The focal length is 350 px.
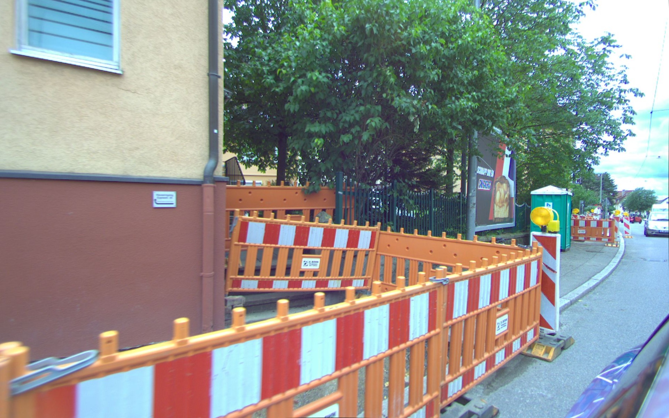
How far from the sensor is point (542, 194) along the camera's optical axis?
12227 millimetres

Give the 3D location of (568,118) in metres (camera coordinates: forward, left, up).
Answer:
(12.42, -8.56, 2.99)

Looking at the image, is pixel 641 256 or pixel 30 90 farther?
pixel 641 256

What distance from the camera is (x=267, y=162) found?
1372cm

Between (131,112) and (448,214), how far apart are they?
740 centimetres

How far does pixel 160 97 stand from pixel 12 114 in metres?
1.17

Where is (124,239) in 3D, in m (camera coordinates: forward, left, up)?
(3.28, 1.95, -0.32)

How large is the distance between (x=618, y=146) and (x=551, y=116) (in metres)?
2.20

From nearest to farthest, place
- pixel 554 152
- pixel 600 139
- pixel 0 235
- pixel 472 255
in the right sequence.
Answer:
pixel 0 235, pixel 472 255, pixel 600 139, pixel 554 152

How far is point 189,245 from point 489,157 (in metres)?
8.72

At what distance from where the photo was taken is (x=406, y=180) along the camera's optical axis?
300 inches

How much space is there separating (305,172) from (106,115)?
2.92 metres

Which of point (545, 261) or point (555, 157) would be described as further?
point (555, 157)

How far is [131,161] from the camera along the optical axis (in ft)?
11.1

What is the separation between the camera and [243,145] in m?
11.4

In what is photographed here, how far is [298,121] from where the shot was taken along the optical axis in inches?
198

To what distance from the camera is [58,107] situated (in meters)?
3.09

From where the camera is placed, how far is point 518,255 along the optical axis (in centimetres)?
1025

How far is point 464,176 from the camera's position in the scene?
971cm

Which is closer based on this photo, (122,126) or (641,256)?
(122,126)

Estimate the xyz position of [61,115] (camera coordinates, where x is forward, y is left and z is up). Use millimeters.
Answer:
(3108, 2409, 773)

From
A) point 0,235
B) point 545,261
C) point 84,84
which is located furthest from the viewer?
point 545,261

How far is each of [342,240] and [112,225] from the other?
2.69 metres
